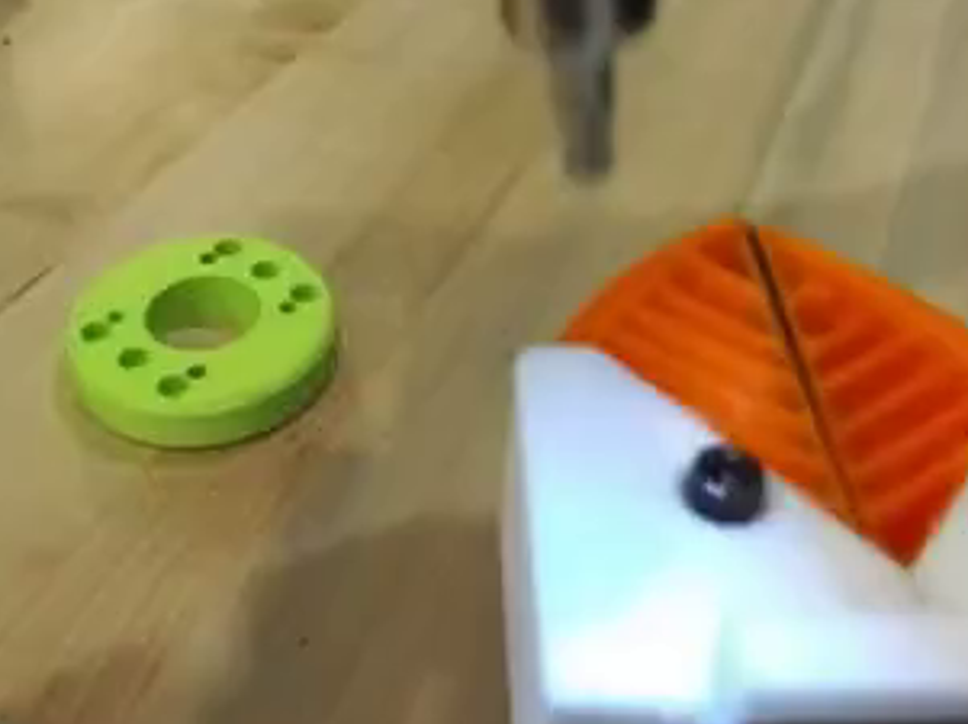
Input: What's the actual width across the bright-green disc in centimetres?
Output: 9 cm
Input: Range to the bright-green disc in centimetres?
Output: 41 cm
